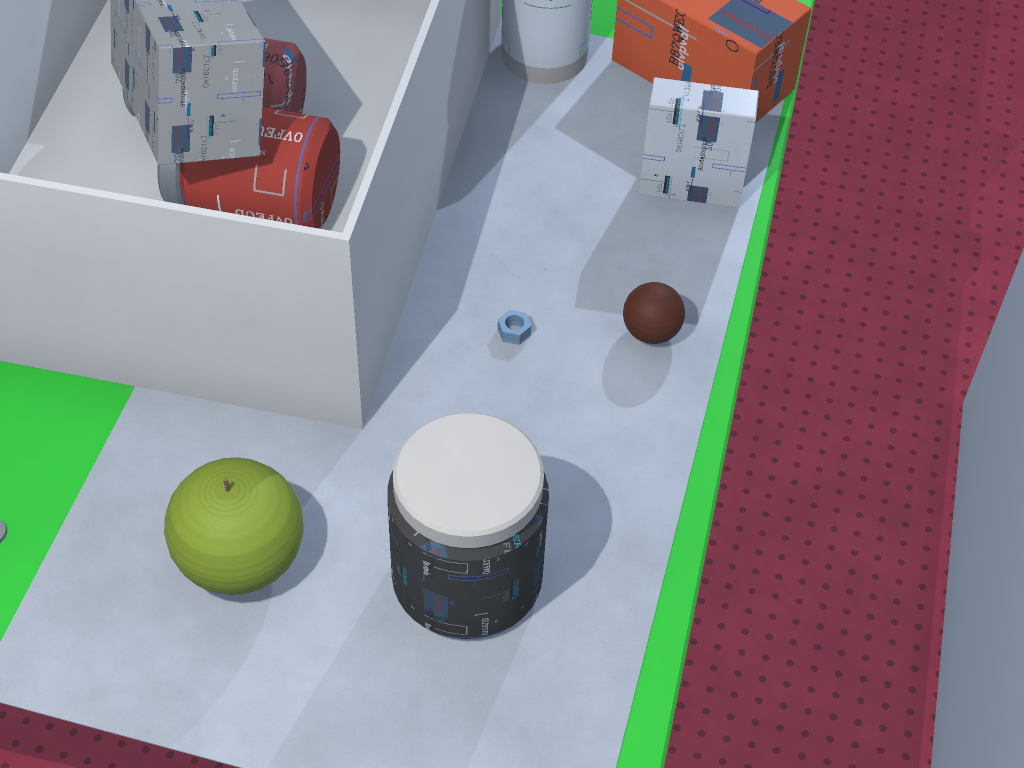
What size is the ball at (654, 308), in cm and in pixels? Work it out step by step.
Actual size ≈ 3.9 cm
Edges: (654, 282), (654, 343)
Size in pixels = 343 − 282 = 61 px
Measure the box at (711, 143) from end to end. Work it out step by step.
Actual size ≈ 6.9 cm
Edges: (646, 135), (749, 149)
Size in pixels = √((749 − 646)² + (149 − 135)²) = 104 px
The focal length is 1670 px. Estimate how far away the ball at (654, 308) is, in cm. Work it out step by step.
Depth = focal length × actual size ÷ size in pixels = 1670 × 3.9 ÷ 61 = 106.8 cm
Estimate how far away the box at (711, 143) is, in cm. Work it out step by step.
Depth = focal length × actual size ÷ size in pixels = 1670 × 6.9 ÷ 104 = 110.8 cm
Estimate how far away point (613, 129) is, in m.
1.20
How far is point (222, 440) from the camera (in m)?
1.02
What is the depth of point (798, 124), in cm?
214.2
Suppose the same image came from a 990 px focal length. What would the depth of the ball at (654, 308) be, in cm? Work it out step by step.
Depth = focal length × actual size ÷ size in pixels = 990 × 3.9 ÷ 61 = 63.3 cm
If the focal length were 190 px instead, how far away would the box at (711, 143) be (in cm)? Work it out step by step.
Depth = focal length × actual size ÷ size in pixels = 190 × 6.9 ÷ 104 = 12.6 cm
